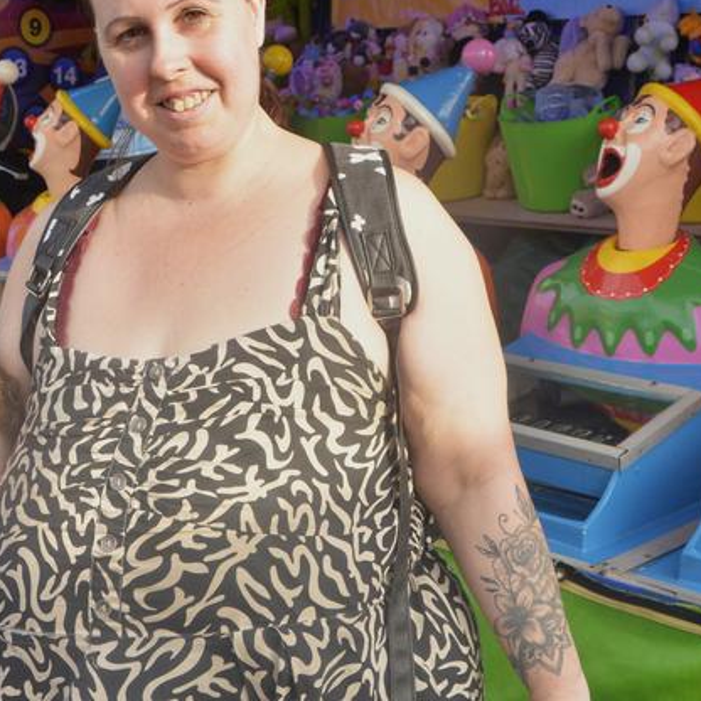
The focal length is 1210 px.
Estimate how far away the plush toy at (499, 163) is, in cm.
392.6
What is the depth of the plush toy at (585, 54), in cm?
375.8
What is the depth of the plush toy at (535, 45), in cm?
401.2
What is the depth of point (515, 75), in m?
3.97
